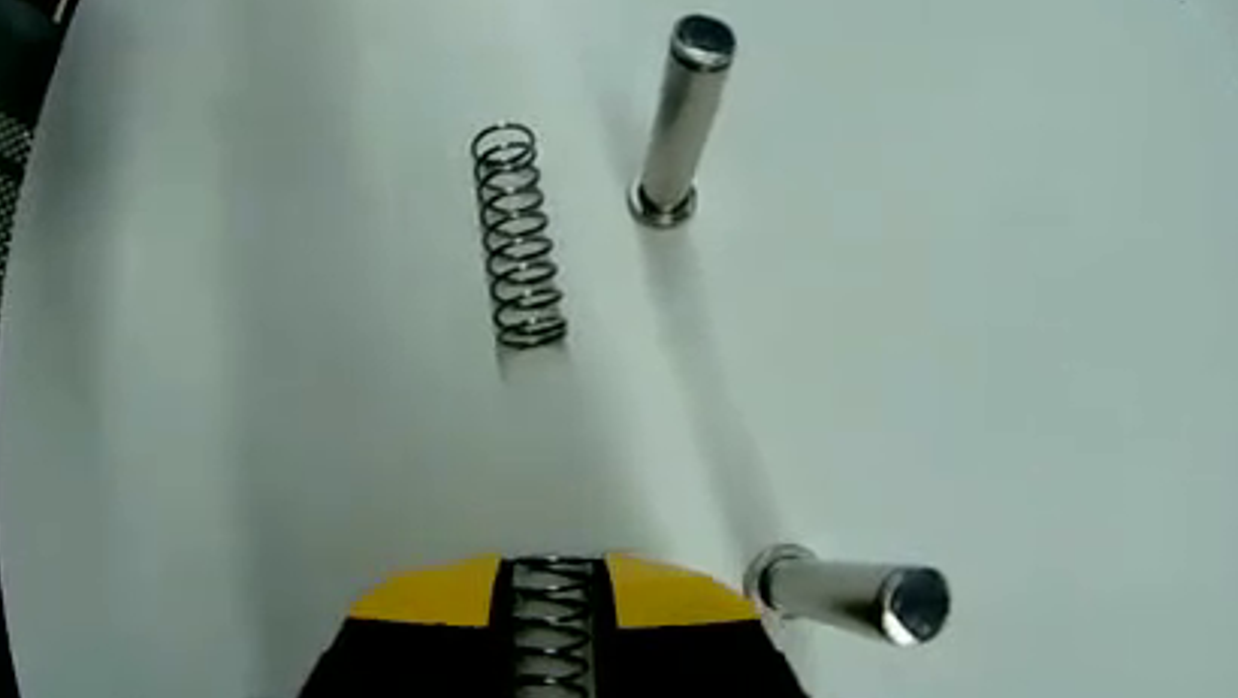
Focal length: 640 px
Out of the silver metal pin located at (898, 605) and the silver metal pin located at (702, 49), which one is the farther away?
silver metal pin located at (702, 49)

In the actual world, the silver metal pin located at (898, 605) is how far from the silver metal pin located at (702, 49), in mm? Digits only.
89

